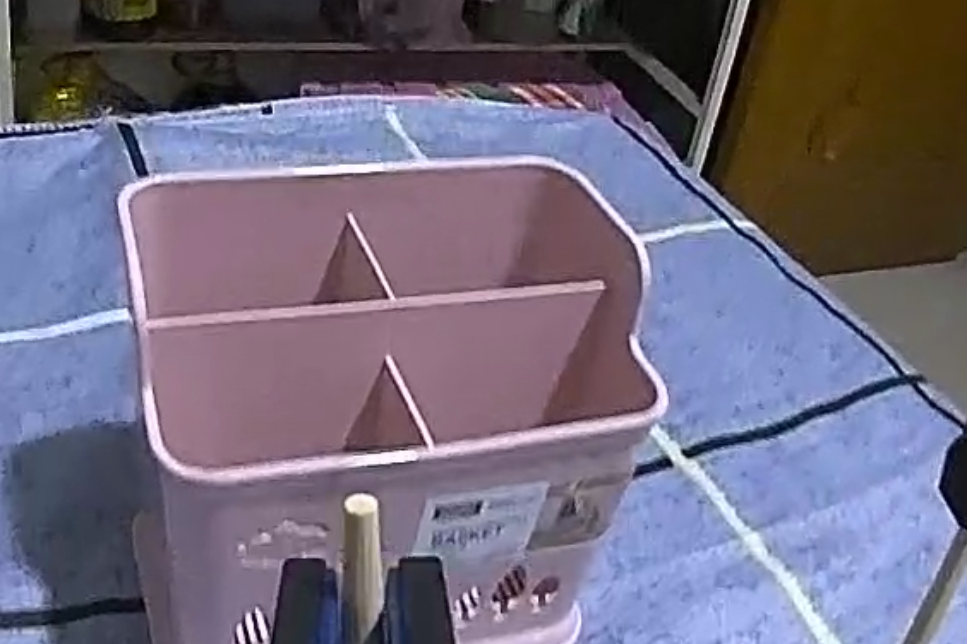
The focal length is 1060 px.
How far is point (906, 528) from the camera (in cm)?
41.3
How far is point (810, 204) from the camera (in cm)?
178.4
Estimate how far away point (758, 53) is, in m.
1.559
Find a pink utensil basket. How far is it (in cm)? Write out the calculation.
Pixel: (424, 336)
Edges: (146, 433), (663, 407)
Span in pixels = sqrt((663 - 146)**2 + (433 - 407)**2) = 518 px
True span ~ 15.2 cm
Distance from the camera = focal length * true span / span in pixels = 1060 * 15.2 / 518 = 31.1 cm
